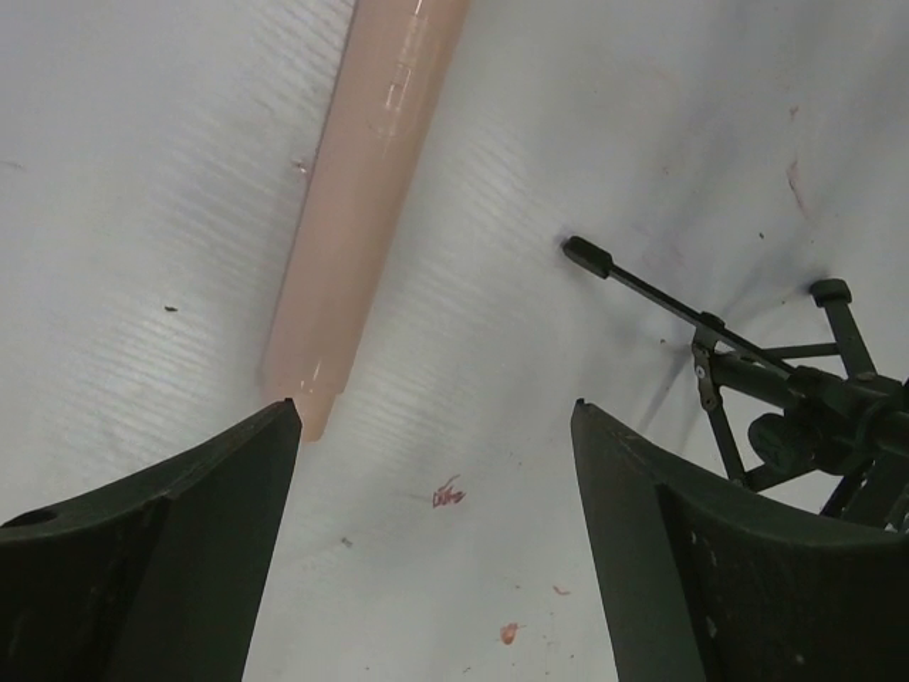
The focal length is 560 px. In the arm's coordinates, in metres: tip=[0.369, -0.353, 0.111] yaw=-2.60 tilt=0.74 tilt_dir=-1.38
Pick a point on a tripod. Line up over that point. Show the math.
Tripod: pixel (841, 426)
Spot straight below the gripper: (379, 354)
Error right in the picture ~ 0.147 m
Error up in the picture ~ -0.017 m
Picture right, in the arm's axes = (cos(yaw), sin(yaw)) = (cos(-2.60), sin(-2.60)) = (-0.857, -0.516)
Picture up, in the arm's axes = (-sin(yaw), cos(yaw)) = (0.516, -0.857)
Move = error right * picture right + error up * picture up = 0.147 * (-0.857, -0.516) + (-0.017) * (0.516, -0.857) = (-0.135, -0.061) m
Target = tip + move = (0.369, -0.353) + (-0.135, -0.061) = (0.234, -0.414) m
Length of the move = sqrt((-0.135)**2 + (-0.061)**2) = 0.148 m
Lined up to begin with (within 0.02 m)? 0.148 >= 0.02, so no
